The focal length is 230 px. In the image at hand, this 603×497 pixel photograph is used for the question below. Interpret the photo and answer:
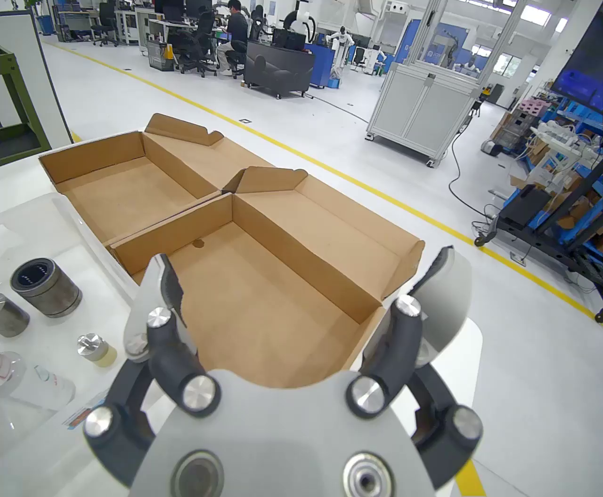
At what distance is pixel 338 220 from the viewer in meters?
0.531

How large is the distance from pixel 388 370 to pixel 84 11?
694.5cm

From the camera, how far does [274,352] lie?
12.37 inches

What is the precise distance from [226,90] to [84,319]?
3.892 metres

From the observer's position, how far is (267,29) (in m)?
3.555

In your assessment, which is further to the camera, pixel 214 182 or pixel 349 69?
pixel 349 69

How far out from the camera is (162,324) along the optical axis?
8.0 centimetres

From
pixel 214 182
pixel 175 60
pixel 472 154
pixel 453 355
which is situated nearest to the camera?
pixel 453 355

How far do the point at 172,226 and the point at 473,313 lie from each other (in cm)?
152.3

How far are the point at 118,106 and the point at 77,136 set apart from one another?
751 millimetres

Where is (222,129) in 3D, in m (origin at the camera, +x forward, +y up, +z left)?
(2.241, 1.119, 0.709)

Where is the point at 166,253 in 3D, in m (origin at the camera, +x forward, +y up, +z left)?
(0.385, -0.021, 0.216)

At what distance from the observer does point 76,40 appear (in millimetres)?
4023

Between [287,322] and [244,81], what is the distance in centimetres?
433.7

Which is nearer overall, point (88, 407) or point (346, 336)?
point (88, 407)

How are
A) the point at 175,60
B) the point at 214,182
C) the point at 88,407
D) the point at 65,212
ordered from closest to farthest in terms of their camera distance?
the point at 88,407
the point at 65,212
the point at 214,182
the point at 175,60

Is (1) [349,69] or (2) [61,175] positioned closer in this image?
(2) [61,175]

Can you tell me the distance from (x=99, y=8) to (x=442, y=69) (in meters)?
6.142

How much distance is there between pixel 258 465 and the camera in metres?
0.046

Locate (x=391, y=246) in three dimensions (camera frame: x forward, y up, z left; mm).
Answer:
(497, -12, -219)

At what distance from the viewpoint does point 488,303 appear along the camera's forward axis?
1.268 metres

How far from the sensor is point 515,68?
4092 mm

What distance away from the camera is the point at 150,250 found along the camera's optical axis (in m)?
0.357
